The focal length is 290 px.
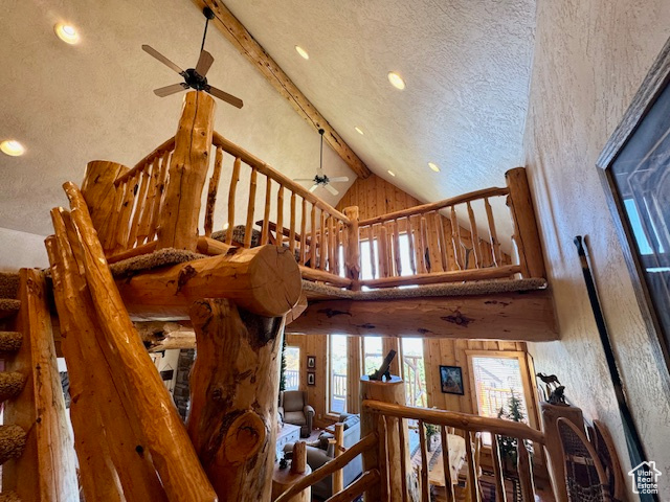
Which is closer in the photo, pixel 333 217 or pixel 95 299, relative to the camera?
pixel 95 299

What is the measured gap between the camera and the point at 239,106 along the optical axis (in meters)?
3.37

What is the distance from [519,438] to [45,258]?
671cm

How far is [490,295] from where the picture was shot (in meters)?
2.09

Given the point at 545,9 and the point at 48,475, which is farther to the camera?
the point at 545,9

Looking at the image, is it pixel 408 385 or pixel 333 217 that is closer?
pixel 333 217

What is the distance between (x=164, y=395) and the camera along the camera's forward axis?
30.4 inches

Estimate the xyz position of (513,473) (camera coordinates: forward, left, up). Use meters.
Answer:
(4.65, -2.90, -3.61)

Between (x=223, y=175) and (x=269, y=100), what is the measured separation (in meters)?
1.63

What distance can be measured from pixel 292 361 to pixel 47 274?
759cm

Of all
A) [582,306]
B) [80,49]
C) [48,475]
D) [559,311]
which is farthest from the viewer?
[80,49]

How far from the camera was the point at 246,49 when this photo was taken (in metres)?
4.61

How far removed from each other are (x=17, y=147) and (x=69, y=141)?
0.54 m

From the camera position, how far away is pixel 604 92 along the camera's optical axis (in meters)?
0.80

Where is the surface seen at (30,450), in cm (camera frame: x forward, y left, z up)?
(101, 108, -71)

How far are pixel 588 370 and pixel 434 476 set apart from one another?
3458 mm

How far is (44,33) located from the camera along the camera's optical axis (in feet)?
10.7

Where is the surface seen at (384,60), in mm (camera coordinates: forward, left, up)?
(2807, -487, 1871)

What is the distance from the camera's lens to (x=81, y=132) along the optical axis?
13.0ft

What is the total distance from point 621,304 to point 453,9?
196 centimetres

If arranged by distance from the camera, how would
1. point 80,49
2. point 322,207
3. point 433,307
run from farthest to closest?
point 80,49
point 322,207
point 433,307

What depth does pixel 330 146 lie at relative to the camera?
6781 mm

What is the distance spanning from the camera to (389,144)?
4859mm
